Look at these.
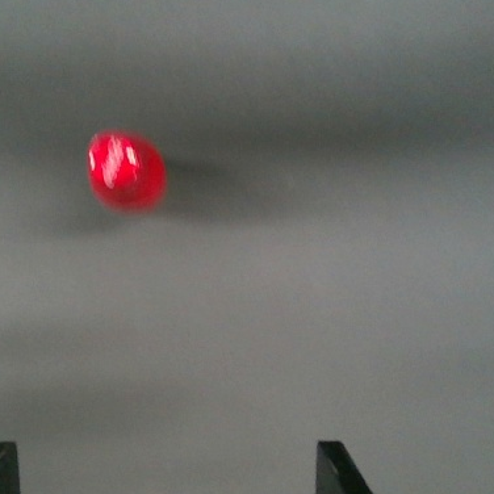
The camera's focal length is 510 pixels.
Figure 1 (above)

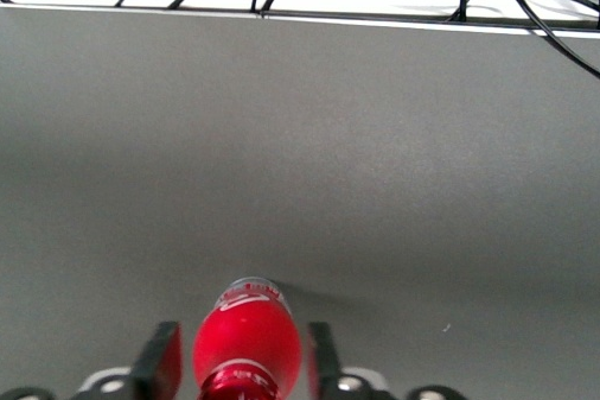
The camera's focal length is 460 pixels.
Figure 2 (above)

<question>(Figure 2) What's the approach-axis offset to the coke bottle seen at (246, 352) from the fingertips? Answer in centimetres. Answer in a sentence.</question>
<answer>It's 1.7 cm.</answer>
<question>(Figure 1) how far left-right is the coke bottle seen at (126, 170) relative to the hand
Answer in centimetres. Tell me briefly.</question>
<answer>2.7 cm left, approximately.</answer>
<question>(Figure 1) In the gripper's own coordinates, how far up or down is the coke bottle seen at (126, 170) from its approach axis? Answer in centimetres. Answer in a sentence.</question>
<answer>Go 9.5 cm up.</answer>
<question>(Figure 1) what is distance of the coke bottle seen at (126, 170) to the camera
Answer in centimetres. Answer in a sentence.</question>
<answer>I'd estimate 27.3 cm.</answer>
